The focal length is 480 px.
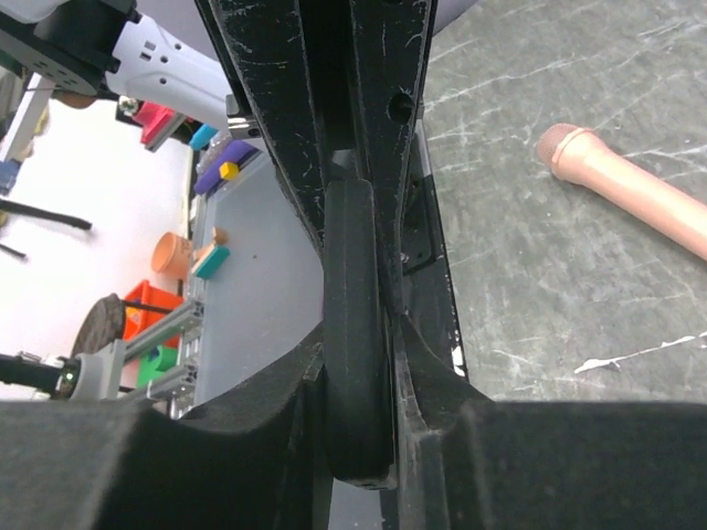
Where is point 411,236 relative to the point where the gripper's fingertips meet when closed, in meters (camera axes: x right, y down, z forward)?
(0.064, -0.051, 0.405)

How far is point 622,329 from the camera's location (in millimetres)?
364

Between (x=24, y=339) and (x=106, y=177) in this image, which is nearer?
(x=24, y=339)

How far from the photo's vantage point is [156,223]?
277.5cm

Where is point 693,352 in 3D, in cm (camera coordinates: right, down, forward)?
(24.3, 6.3, 32.5)

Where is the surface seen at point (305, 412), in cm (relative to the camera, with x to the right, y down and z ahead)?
(-0.8, 2.4, 7.8)

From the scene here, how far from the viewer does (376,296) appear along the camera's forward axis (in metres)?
0.109

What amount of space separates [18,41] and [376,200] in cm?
37.0

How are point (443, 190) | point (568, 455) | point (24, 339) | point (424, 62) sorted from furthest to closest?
point (24, 339) > point (443, 190) > point (424, 62) > point (568, 455)

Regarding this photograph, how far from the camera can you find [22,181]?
2416mm

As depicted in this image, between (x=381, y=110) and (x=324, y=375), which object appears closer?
(x=324, y=375)

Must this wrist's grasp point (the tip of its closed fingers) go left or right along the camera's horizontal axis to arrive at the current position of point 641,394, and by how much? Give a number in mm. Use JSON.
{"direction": "right", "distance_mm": 209}

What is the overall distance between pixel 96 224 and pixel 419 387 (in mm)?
2817

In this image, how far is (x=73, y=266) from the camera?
95.29 inches

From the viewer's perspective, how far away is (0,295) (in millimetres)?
2189

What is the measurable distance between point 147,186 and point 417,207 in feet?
8.522

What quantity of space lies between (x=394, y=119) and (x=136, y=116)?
143.1cm

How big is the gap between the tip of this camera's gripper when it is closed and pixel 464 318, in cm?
34.5

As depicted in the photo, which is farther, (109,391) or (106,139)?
(106,139)

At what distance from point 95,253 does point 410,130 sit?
8.880 ft

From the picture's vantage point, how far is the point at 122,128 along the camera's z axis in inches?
111.40

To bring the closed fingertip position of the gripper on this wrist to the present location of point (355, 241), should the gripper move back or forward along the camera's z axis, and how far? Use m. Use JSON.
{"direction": "back", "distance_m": 0.034}

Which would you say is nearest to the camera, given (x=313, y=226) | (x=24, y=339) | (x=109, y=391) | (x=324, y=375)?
(x=324, y=375)

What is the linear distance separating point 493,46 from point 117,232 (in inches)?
97.84

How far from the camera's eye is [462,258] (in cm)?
50.2

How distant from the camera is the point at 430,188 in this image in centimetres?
56.8

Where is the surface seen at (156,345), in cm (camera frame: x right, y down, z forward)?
(-37.9, 15.5, 95.1)
